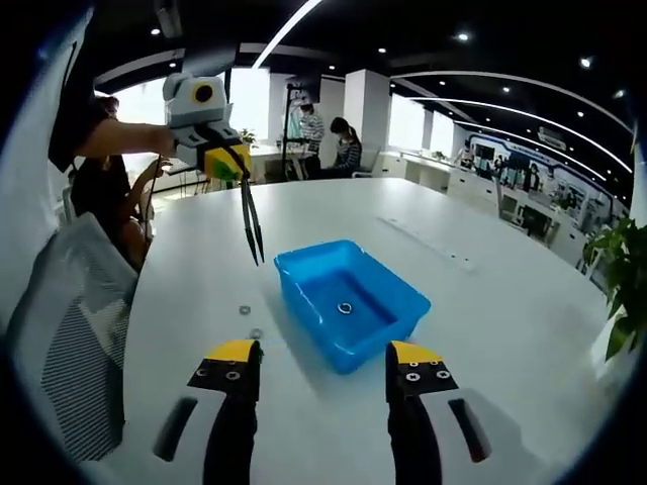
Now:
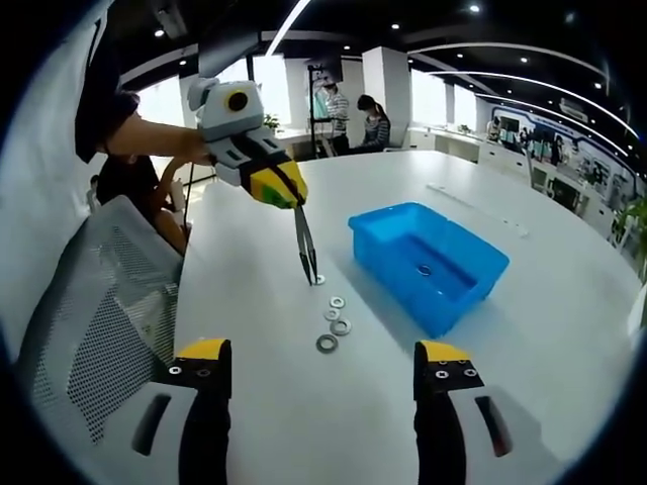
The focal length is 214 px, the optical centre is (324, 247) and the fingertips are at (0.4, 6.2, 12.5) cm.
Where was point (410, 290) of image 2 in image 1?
[318, 330]
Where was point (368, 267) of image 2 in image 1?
[289, 302]
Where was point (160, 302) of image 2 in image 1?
[115, 317]
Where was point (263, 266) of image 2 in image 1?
[206, 290]
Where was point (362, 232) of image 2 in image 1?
[285, 270]
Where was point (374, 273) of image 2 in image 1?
[293, 308]
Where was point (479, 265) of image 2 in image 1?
[401, 306]
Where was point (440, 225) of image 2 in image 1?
[367, 265]
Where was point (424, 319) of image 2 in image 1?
[331, 357]
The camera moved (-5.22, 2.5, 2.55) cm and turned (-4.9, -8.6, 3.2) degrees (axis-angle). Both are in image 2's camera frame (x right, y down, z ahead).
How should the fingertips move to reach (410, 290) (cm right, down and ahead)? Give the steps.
Same point in image 1: (318, 330)
Lens distortion: too large to triangulate
Depth ≈ 18.6 cm
Right of the camera ≈ 8.1 cm
Down from the camera ≈ 4.0 cm
From the fingertips = (right, down, depth) − fingertips = (8.1, 4.0, 18.6) − (0.4, 6.2, 12.5) = (7.7, -2.2, 6.1) cm
Between the fingers? no
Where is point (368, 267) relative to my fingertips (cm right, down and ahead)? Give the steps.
Same point in image 1: (289, 302)
Lens distortion: small
With the camera's turn undone = (289, 302) rotated by (4.9, 8.6, -3.2) degrees = (324, 283)
Shift in x = 324 − 368 = -44 px
Pixels from centre = 324 − 324 = 0 px
Depth = (focal length × move right − pixels from centre × move ahead) ÷ shift = (214 × (-5.22) − 0 × 2.55) ÷ (-44) = (-1117.08 − 0) ÷ (-44) = -1117.08 ÷ (-44) = 25.4 cm
Right of the camera = (x − centre x) × depth ÷ focal length = (368 − 324) × 25.4 ÷ 214 = 5.2 cm
Down from the camera = (y − centre y) × depth ÷ focal length = (267 − 247) × 25.4 ÷ 214 = 2.4 cm
From the fingertips = (right, down, depth) − fingertips = (5.2, 2.4, 25.4) − (0.4, 6.2, 12.5) = (4.8, -3.8, 12.9) cm
Between the fingers? no
